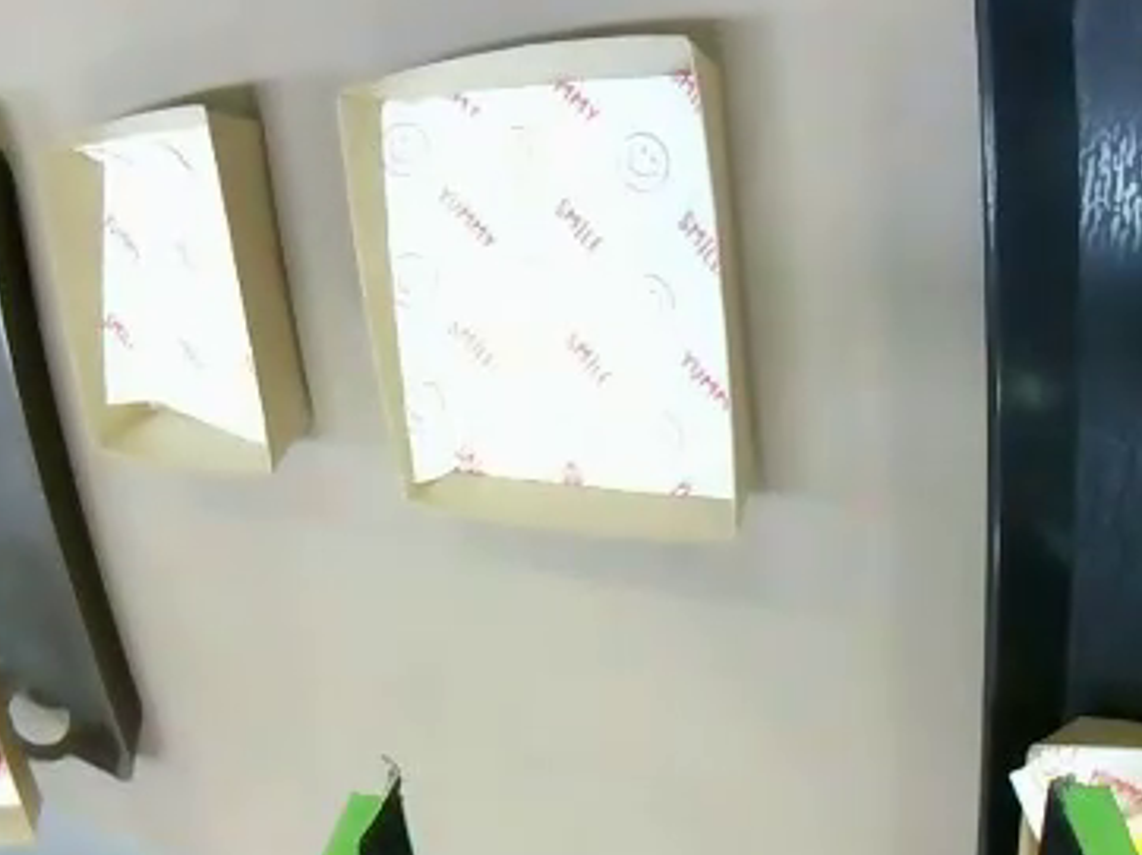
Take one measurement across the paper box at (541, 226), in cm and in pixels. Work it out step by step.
Physical span ≈ 15.7 cm
Opposite edges: (524, 49), (570, 529)
Span in pixels = √((570 − 524)² + (529 − 49)²) = 482 px
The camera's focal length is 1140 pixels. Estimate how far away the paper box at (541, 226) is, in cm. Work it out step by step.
Distance = focal length × physical span / span in pixels = 1140 × 15.7 / 482 = 37.1 cm
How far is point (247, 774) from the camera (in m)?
0.56
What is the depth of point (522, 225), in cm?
35.6
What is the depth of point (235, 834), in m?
0.60
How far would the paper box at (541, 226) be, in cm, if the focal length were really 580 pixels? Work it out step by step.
Distance = focal length × physical span / span in pixels = 580 × 15.7 / 482 = 18.9 cm
